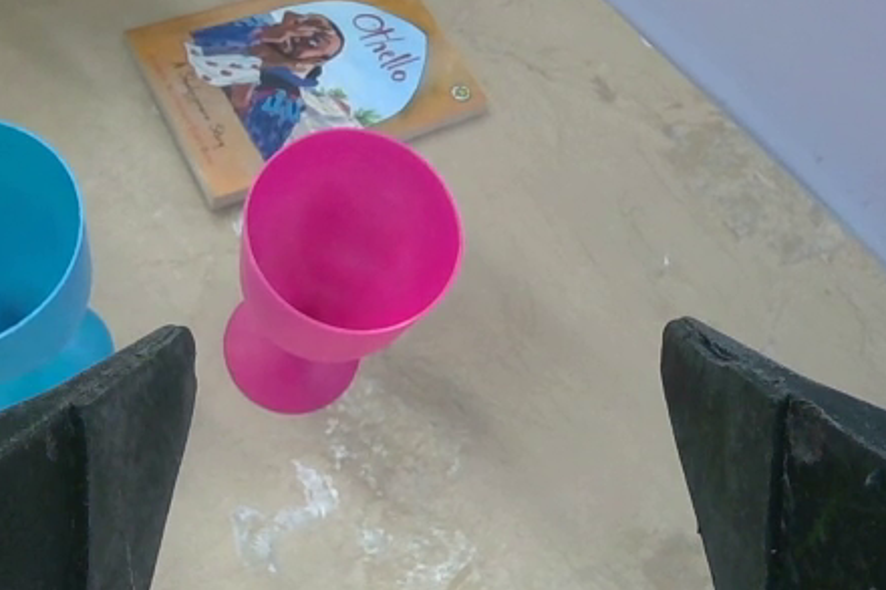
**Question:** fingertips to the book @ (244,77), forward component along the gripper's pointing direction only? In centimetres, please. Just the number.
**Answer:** 30.8

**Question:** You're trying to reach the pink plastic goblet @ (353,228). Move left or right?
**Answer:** left

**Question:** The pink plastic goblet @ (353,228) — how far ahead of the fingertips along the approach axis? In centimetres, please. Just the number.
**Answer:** 14.9

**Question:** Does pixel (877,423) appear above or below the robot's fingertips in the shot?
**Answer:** below

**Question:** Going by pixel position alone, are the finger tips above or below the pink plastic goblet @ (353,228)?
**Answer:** below

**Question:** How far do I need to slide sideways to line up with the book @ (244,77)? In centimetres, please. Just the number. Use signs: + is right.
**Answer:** -11.1

